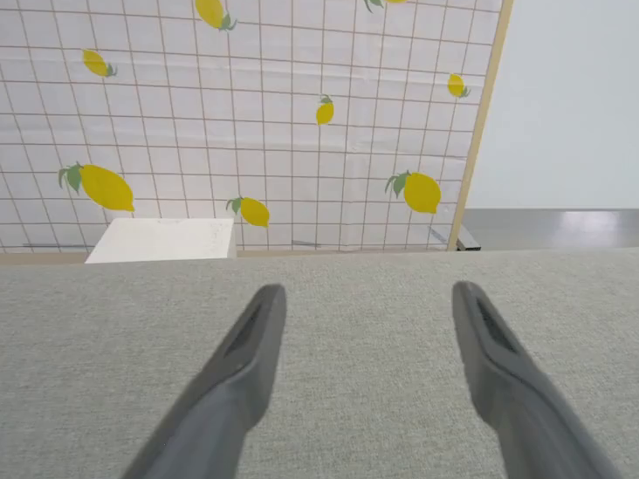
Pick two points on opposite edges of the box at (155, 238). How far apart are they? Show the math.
Actual size ≈ 22.4 cm
Opposite edges: (99, 241), (232, 236)
Size in pixels = √((232 - 99)² + (241 - 236)²) = 133 px
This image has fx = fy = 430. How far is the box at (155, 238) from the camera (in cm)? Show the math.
Distance from the camera = focal length · actual size / size in pixels = 430 · 22.4 / 133 = 72.4 cm
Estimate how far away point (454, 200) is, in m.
0.88
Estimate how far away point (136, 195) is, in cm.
76.7
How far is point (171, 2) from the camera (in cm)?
61.4
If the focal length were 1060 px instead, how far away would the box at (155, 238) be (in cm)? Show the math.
Distance from the camera = focal length · actual size / size in pixels = 1060 · 22.4 / 133 = 178.5 cm
